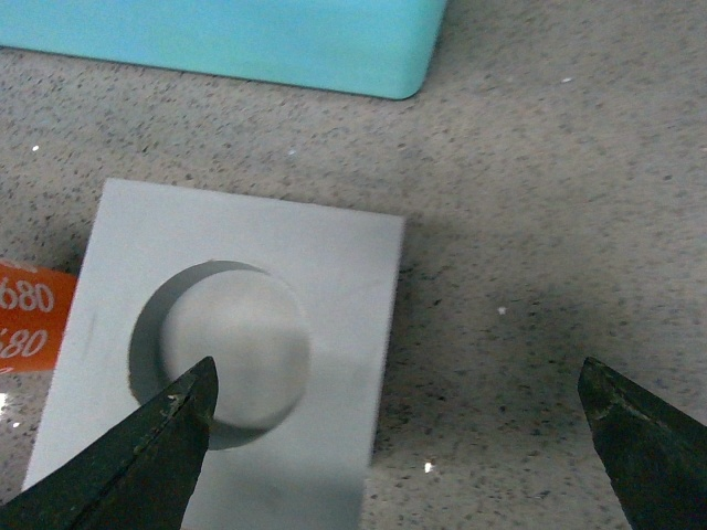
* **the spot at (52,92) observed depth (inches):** 8.8
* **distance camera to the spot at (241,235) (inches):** 5.0
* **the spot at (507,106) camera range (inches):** 8.2
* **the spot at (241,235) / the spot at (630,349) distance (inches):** 6.6
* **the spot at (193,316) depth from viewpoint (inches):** 5.3
